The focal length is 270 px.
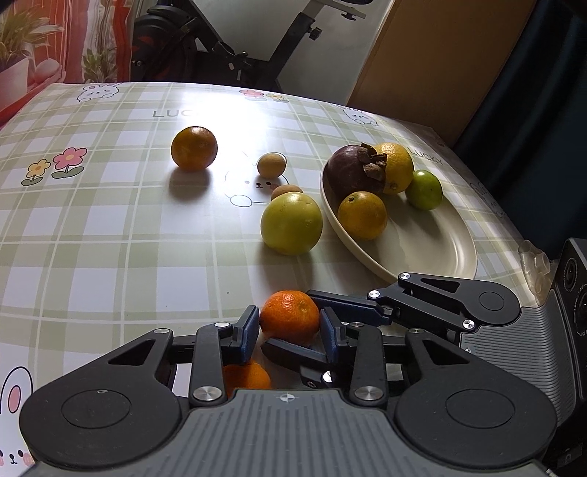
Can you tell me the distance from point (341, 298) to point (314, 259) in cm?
6.0

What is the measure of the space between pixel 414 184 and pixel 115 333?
0.316m

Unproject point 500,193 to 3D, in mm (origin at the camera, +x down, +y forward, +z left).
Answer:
(-128, 493, -499)

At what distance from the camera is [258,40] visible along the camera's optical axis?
1026 mm

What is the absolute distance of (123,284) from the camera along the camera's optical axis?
16.0 centimetres

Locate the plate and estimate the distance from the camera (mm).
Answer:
[433,235], 281 mm

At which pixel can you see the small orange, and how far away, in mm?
[290,314], 144 mm

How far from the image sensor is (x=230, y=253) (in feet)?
0.660

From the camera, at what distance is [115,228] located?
0.182m

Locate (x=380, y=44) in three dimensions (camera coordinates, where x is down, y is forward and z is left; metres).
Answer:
(-0.482, 0.494, -0.220)

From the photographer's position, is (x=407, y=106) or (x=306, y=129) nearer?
(x=306, y=129)

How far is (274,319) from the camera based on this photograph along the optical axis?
14.4 centimetres

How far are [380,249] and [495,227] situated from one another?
12.19 inches

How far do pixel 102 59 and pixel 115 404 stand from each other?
1047 mm

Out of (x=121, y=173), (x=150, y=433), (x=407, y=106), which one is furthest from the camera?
(x=407, y=106)

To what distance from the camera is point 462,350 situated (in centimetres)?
7.2

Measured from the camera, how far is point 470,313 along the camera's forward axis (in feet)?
0.423

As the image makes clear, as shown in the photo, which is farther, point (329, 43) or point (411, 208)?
point (329, 43)

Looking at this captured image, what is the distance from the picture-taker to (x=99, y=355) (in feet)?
0.418
